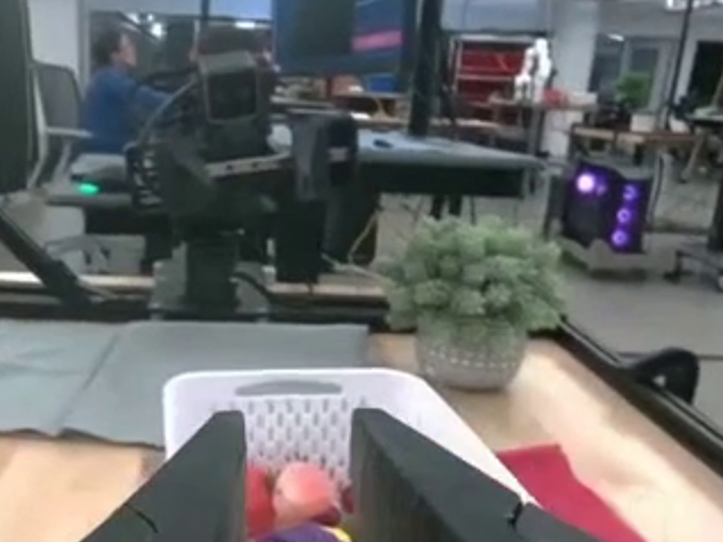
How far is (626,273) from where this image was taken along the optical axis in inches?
186.39

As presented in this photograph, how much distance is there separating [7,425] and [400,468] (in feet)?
1.589

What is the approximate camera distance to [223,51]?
0.597 meters

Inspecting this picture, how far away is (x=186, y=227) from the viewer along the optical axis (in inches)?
28.65

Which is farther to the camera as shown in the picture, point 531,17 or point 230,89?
point 531,17

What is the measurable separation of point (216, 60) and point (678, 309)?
397.6 centimetres

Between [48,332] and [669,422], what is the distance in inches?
21.33

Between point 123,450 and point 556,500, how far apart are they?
282 mm

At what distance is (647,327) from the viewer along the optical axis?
3809 mm

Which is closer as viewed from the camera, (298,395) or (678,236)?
(298,395)

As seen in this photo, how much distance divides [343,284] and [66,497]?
0.501m

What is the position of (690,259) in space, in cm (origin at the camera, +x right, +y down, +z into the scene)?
(187.6, -5.5, 470.0)

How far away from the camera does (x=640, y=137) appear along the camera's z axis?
5013 mm

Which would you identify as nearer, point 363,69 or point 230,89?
point 230,89

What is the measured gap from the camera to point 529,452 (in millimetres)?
504

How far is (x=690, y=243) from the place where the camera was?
4.873 meters

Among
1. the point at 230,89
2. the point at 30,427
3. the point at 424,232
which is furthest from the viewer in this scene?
the point at 424,232

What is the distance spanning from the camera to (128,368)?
605 millimetres

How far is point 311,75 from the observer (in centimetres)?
130.9

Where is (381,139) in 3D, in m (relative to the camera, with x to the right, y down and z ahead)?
(0.029, -0.231, 1.347)

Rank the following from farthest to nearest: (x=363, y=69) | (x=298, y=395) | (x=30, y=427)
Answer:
(x=363, y=69), (x=30, y=427), (x=298, y=395)

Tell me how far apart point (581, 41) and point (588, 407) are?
4.952 metres

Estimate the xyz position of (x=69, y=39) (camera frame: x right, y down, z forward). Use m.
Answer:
(-1.841, -1.465, 4.471)
